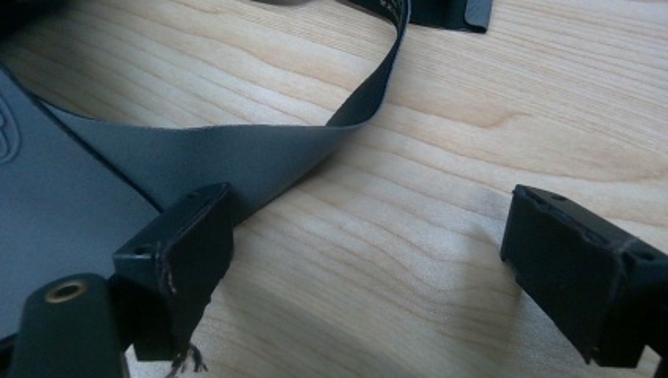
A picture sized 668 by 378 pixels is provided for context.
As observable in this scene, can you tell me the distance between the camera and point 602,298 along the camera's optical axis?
0.06m

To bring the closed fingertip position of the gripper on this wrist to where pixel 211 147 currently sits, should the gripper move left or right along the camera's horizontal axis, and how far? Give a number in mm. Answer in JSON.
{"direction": "left", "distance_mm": 39}

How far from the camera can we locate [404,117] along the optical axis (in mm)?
127

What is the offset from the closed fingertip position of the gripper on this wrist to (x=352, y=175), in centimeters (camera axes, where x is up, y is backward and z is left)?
(1.3, -0.4, 0.2)

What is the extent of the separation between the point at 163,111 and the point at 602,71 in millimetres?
174

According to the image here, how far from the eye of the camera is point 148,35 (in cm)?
14.8

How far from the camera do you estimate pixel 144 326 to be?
0.06 m

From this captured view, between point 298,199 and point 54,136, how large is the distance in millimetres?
65

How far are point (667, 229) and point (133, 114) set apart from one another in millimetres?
187

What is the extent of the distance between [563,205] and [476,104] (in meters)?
0.07

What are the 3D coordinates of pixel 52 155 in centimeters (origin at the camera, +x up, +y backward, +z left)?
(0.8, -7.5, 6.2)

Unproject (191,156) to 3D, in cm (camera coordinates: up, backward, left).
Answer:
(0.8, -8.4, 3.5)

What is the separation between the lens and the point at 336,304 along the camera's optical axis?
0.10 m

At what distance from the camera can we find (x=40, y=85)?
0.14m

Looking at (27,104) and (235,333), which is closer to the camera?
(27,104)

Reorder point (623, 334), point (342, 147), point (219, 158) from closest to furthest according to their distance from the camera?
point (623, 334), point (219, 158), point (342, 147)

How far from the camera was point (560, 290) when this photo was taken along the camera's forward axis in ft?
0.23

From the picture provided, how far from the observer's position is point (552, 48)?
143 mm

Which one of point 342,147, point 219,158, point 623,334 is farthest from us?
point 342,147

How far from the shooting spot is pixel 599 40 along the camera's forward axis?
14.5 centimetres

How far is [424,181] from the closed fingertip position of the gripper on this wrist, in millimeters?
25

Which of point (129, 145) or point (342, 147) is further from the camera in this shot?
point (342, 147)

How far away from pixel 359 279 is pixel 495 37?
0.12m

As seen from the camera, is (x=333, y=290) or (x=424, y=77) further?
(x=424, y=77)

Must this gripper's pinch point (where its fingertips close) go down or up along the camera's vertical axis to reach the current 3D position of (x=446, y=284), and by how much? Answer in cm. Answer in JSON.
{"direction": "down", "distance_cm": 2.0}

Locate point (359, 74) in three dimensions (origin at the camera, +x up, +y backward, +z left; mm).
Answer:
(46, -137, -11)

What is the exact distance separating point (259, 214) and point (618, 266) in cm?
9.0
